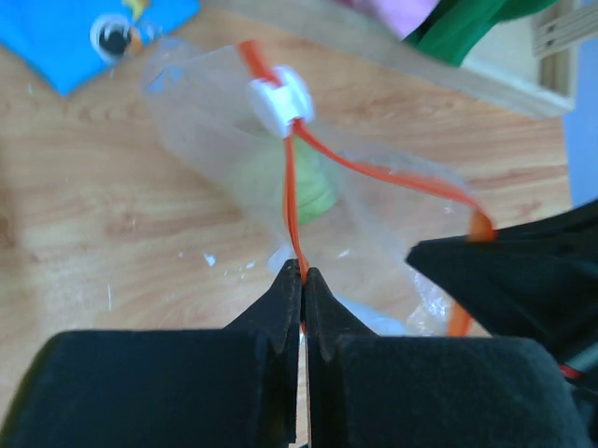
the point at 444,114 depth estimate: 497 millimeters
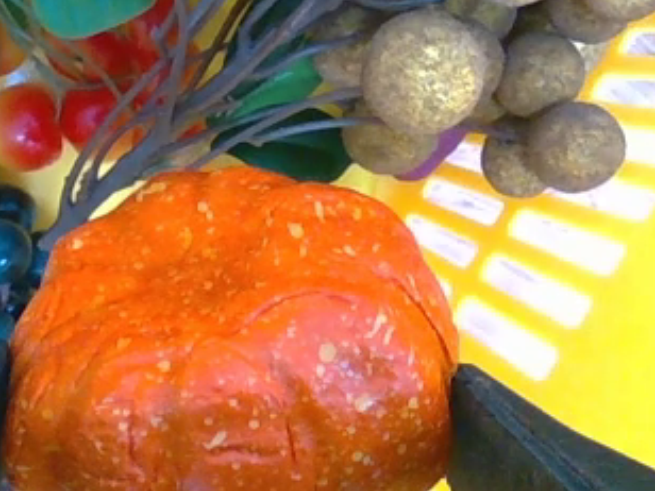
the point at 483,160 depth estimate: 233 millimeters
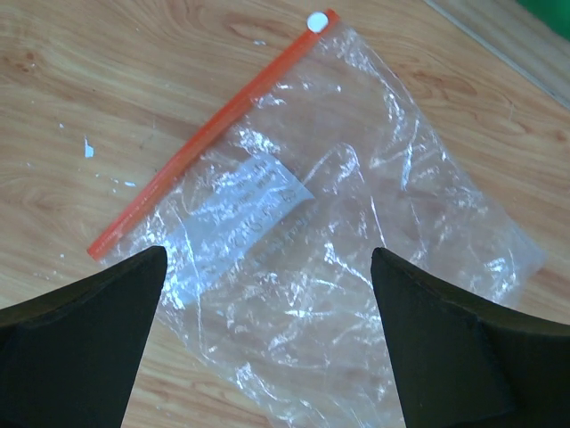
the point at 15,378 depth estimate: 66 millimeters
